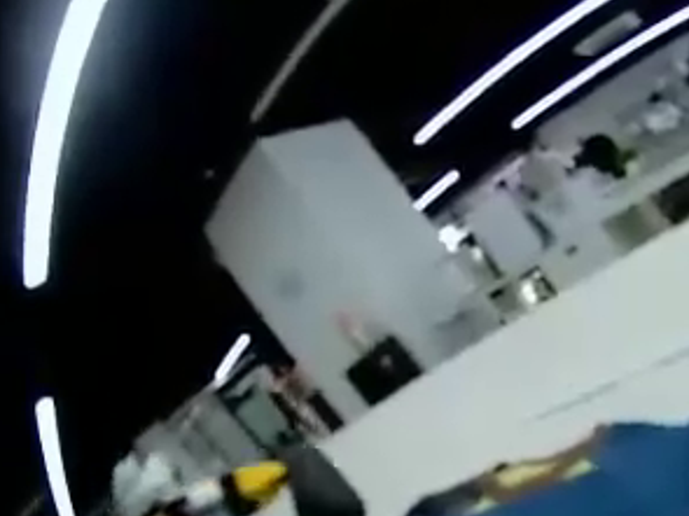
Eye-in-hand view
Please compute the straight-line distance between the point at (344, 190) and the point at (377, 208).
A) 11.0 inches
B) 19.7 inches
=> A
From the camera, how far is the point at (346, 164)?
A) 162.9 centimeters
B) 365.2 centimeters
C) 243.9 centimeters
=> B
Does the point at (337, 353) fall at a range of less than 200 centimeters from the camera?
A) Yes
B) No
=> B
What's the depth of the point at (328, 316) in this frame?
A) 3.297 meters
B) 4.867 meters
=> A
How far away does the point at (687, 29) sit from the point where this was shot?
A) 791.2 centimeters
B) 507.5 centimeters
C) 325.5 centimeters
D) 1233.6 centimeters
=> B
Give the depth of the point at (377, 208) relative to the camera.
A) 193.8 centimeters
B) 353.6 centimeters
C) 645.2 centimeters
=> B
